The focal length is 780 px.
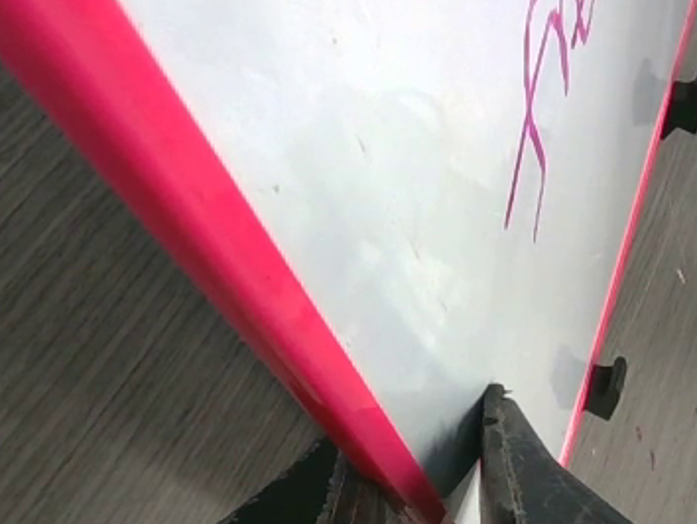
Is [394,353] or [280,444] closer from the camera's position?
[394,353]

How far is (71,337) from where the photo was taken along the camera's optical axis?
0.647 ft

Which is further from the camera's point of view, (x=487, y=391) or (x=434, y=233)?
(x=487, y=391)

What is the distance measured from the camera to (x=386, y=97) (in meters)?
0.094

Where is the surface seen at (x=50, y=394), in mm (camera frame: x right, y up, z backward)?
(-71, -32, -192)

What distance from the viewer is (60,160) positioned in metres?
0.203

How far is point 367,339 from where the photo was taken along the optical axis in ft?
0.318

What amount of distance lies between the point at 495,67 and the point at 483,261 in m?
0.032

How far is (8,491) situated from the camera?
0.184 m

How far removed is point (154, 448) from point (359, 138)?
0.460 feet

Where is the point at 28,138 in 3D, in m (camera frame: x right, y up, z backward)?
(-0.076, 0.029, -0.199)

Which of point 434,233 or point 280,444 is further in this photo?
point 280,444

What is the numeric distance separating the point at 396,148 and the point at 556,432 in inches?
6.08

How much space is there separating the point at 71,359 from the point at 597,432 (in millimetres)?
209

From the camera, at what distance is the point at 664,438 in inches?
13.22

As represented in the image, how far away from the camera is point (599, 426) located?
309 millimetres

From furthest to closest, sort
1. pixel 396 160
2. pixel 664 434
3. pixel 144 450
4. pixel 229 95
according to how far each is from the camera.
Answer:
pixel 664 434 > pixel 144 450 > pixel 396 160 > pixel 229 95

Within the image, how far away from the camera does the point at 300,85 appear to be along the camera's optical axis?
78 millimetres

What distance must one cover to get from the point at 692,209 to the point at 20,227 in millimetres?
308

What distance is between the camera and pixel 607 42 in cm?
18.6

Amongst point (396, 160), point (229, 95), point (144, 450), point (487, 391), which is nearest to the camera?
point (229, 95)

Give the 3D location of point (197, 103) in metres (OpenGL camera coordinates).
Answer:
(-0.012, 0.013, -0.065)

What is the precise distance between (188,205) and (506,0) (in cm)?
7.8
